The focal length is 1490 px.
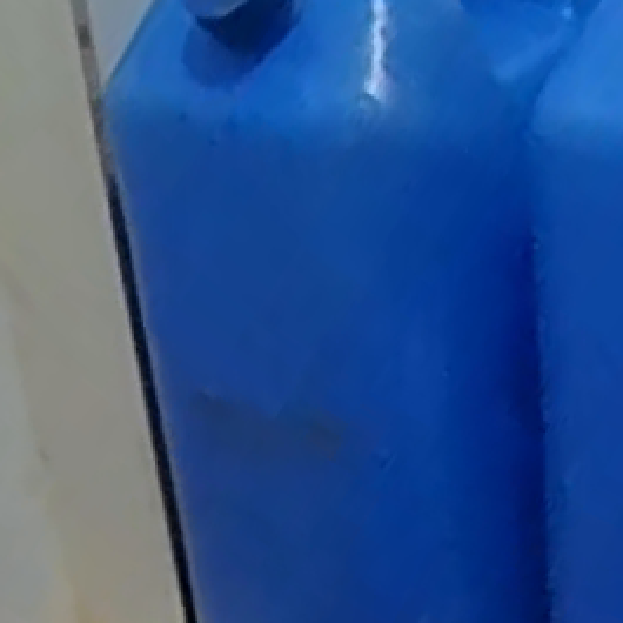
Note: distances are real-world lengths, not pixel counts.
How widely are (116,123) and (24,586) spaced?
1.038 ft

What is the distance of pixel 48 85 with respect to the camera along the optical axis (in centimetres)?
65.9

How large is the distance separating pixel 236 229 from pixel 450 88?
0.102m

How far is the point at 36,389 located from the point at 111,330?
2.41 inches

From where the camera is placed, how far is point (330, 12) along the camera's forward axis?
1.816ft

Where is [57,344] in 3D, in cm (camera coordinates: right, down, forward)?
(-12.5, 1.6, 73.4)

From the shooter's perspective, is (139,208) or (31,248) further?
(31,248)

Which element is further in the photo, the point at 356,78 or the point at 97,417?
the point at 97,417

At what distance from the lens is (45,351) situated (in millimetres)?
738

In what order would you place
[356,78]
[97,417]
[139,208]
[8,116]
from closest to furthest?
[356,78] < [139,208] < [8,116] < [97,417]

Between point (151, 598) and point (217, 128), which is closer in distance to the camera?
point (217, 128)

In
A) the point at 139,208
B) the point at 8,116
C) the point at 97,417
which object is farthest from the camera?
the point at 97,417

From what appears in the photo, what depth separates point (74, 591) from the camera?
0.806 meters

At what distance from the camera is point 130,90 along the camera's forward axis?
0.590 metres

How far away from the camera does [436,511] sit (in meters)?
0.633

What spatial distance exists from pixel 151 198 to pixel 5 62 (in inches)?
4.54

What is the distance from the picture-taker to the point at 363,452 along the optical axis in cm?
62.5

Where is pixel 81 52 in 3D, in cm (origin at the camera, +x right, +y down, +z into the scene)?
(-9.7, -10.9, 63.6)

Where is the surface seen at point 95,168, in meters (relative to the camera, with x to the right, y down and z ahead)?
(-0.096, -0.063, 0.667)

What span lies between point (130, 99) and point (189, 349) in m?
0.109

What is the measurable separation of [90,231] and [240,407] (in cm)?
11.8

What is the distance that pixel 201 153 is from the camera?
579mm

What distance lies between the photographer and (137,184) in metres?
0.602
